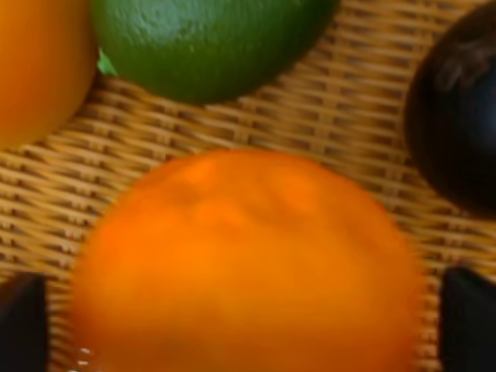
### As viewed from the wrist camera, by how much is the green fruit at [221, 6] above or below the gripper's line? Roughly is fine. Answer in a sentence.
Go 50 mm up.

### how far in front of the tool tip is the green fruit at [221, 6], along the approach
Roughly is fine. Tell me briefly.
Close to 58 mm.

